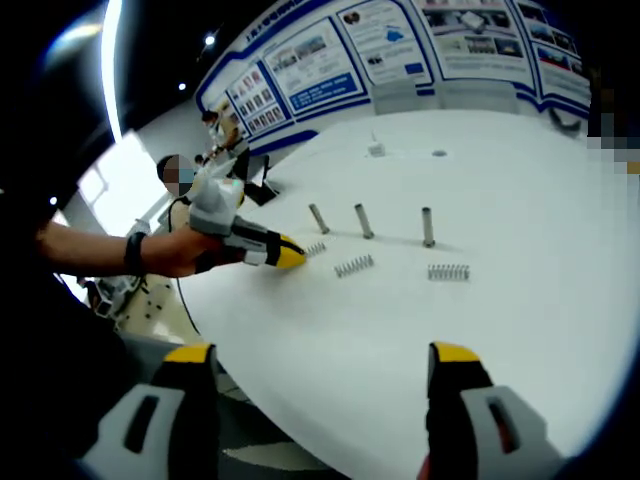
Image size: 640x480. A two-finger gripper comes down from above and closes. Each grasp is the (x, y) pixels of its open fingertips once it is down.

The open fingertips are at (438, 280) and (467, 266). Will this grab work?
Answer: No

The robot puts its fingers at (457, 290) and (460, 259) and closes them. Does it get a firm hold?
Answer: Yes

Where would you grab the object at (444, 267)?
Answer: [[447, 286], [448, 261]]

